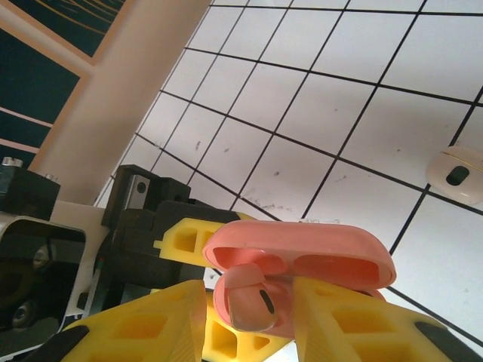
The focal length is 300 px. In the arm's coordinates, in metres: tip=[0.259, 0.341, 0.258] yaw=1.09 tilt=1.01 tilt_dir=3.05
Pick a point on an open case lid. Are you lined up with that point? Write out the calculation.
Open case lid: at (302, 257)
Spot straight below the gripper: (257, 295)
Gap right in the picture: about 0.015 m
Gap up in the picture: about 0.011 m
Picture right, in the arm's axes = (cos(yaw), sin(yaw)) = (cos(1.09), sin(1.09)) = (0.462, 0.887)
Picture up, in the arm's axes = (-sin(yaw), cos(yaw)) = (-0.887, 0.462)
Move = gap right * picture right + gap up * picture up = 0.015 * (0.462, 0.887) + 0.011 * (-0.887, 0.462) = (-0.003, 0.018) m
Goal = tip + move = (0.259, 0.341) + (-0.003, 0.018) = (0.256, 0.359) m
Distance to move = sqrt((-0.003)^2 + 0.018^2) = 0.018 m
Lined up (within 0.02 m)? 0.018 < 0.02, so yes
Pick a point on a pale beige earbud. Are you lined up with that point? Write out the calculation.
Pale beige earbud: at (456, 176)
Spot straight below the gripper: (257, 295)
Gap right in the picture: about 0.089 m
Gap up in the picture: about 0.106 m
Picture right, in the arm's axes = (cos(yaw), sin(yaw)) = (cos(1.09), sin(1.09)) = (0.462, 0.887)
Picture up, in the arm's axes = (-sin(yaw), cos(yaw)) = (-0.887, 0.462)
Move = gap right * picture right + gap up * picture up = 0.089 * (0.462, 0.887) + 0.106 * (-0.887, 0.462) = (-0.053, 0.128) m
Goal = tip + move = (0.259, 0.341) + (-0.053, 0.128) = (0.206, 0.469) m
Distance to move = sqrt((-0.053)^2 + 0.128^2) = 0.139 m
Lined up (within 0.02 m)? 0.139 >= 0.02, so no
